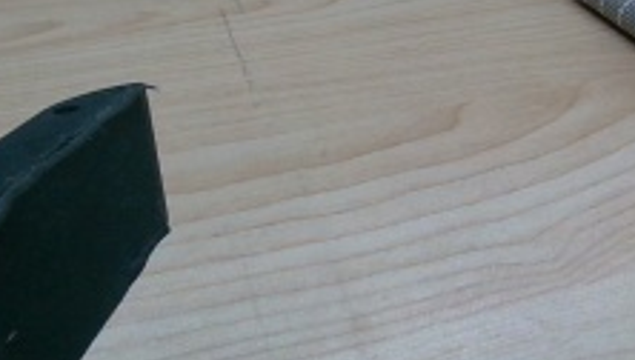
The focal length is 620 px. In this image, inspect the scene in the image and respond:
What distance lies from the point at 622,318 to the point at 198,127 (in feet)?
0.464

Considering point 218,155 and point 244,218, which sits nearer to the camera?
point 244,218

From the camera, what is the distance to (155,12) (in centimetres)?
27.0

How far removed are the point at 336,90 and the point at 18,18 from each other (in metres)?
0.133

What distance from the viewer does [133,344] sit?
15.4cm

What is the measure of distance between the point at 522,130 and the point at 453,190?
4.2 centimetres

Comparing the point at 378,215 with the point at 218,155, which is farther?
the point at 218,155

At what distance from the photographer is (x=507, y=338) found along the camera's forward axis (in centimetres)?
15.0

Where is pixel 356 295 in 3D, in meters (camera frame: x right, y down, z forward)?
(0.010, 0.029, 0.161)

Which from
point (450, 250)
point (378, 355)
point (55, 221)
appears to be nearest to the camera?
point (55, 221)

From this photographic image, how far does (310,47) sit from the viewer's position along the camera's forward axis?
0.251 metres

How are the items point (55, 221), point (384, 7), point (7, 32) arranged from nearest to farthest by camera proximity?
point (55, 221) → point (7, 32) → point (384, 7)

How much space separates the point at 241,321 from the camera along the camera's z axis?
0.515ft

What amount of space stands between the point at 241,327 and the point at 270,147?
6.7 cm

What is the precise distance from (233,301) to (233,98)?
3.43 inches

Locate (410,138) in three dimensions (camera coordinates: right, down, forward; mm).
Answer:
(32, -14, 208)

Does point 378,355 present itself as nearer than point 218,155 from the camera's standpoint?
Yes

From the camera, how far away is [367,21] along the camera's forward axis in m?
0.268

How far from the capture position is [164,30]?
10.22 inches

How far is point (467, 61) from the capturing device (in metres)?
0.246

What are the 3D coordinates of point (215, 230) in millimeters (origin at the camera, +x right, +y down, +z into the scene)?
(-27, 13, 179)

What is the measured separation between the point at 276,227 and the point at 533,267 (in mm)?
72

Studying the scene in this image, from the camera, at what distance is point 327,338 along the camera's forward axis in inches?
6.01
